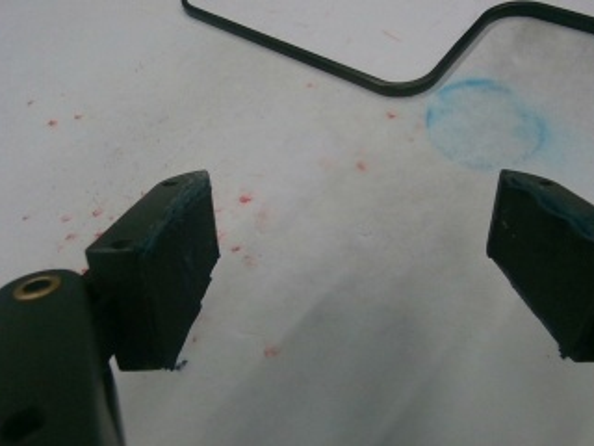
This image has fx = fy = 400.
pixel (340,207) to pixel (255,428) depth separation - 3.3 cm
larger camera distance pixel (71,409) or pixel (216,97) - pixel (216,97)
pixel (75,136) ↔ pixel (71,409) distance - 16.7 cm
